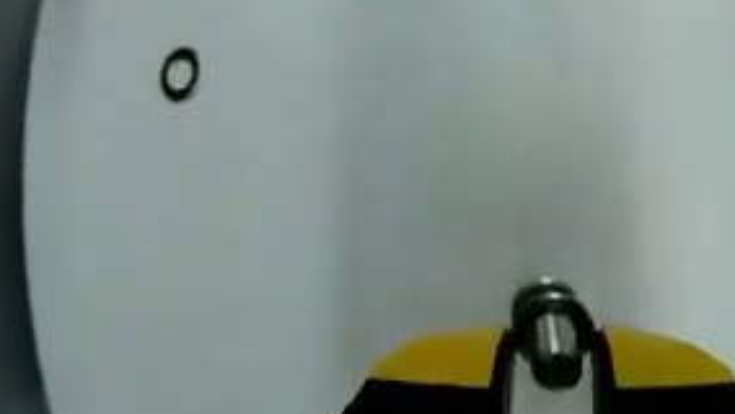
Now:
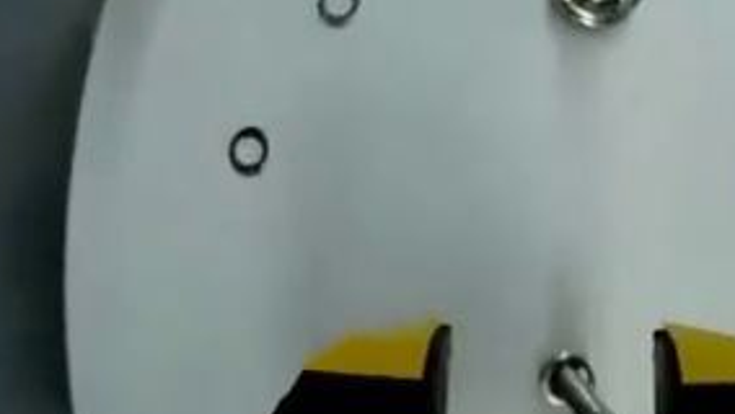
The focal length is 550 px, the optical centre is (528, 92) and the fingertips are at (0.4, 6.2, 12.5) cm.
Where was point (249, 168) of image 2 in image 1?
[180, 93]
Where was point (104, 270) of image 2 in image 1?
[61, 238]
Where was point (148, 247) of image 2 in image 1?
[92, 197]
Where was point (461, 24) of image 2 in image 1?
out of view
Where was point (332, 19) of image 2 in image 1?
out of view
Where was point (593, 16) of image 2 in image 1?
out of view
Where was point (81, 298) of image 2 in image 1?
[40, 272]
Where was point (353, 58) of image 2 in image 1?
out of view
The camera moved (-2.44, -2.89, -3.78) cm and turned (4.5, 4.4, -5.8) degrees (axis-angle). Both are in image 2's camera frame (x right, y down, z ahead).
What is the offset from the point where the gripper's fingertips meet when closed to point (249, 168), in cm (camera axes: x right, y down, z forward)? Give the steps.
Same point in image 1: (180, 93)
Lens distortion: too large to triangulate
Depth ≈ 19.1 cm
Right of the camera ≈ -10.8 cm
Down from the camera ≈ 2.9 cm
Offset = (right, down, depth) − fingertips = (-10.8, 2.9, 19.1) − (0.4, 6.2, 12.5) = (-11.2, -3.3, 6.6) cm
Would closing now pinch that exact spot? no
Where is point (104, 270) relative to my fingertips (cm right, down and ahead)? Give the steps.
Same point in image 1: (61, 238)
Lens distortion: too large to triangulate
Depth ≈ 17.2 cm
Right of the camera ≈ -17.9 cm
Down from the camera ≈ 7.5 cm
Offset = (right, down, depth) − fingertips = (-17.9, 7.5, 17.2) − (0.4, 6.2, 12.5) = (-18.3, 1.3, 4.7) cm
Would closing now pinch that exact spot? no
